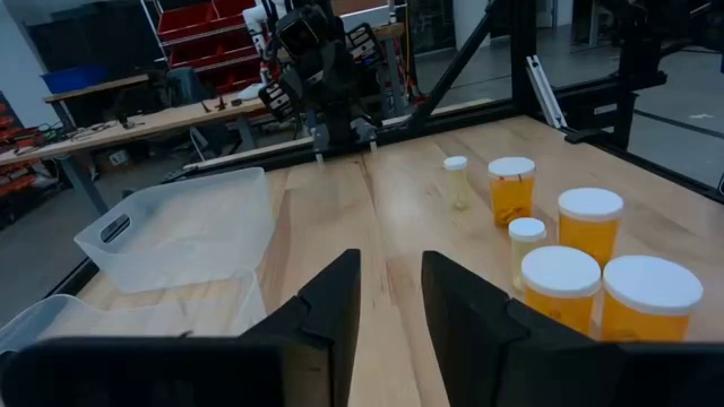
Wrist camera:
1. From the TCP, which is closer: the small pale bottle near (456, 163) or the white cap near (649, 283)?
white cap
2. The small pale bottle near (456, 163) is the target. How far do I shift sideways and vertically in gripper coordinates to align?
right: 3.8 inches, down: 1.7 inches
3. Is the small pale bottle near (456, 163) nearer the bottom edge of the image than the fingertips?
no
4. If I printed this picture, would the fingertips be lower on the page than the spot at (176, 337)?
no
